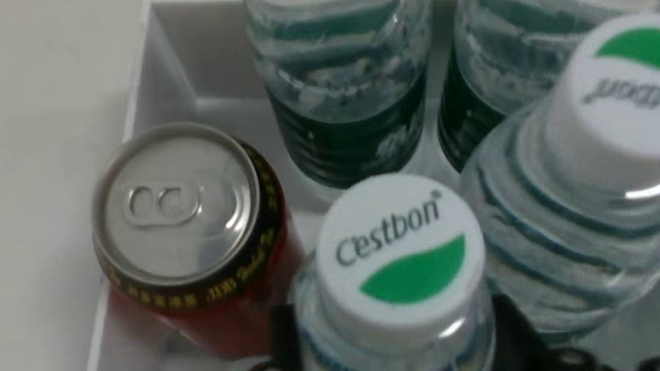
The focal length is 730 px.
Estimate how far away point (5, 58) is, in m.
0.395
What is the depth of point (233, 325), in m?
0.252
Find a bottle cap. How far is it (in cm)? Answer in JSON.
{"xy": [400, 249], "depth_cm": 14.8}
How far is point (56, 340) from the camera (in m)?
0.344
